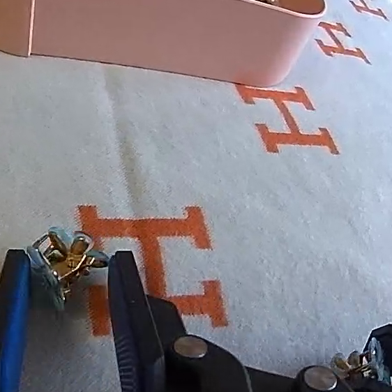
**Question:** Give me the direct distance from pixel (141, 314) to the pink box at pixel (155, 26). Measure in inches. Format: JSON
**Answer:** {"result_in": 4.9}

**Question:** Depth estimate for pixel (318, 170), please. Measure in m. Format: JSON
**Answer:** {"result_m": 0.195}

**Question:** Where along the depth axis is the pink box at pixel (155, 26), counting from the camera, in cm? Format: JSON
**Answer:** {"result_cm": 17.1}

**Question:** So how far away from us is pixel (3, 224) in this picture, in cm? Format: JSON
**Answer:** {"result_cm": 12.8}

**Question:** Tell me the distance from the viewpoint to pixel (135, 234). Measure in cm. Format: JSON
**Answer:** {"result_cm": 14.4}

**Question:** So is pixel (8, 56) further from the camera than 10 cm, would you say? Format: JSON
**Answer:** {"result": true}

